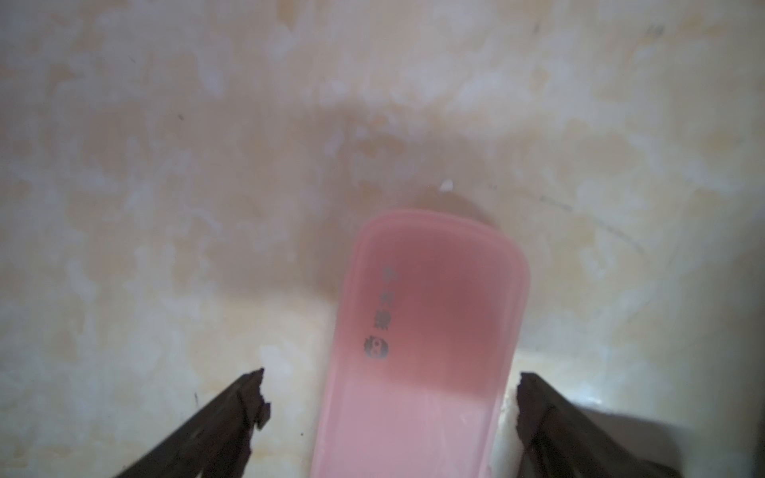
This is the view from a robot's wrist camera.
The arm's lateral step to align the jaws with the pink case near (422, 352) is 0.017 meters right.
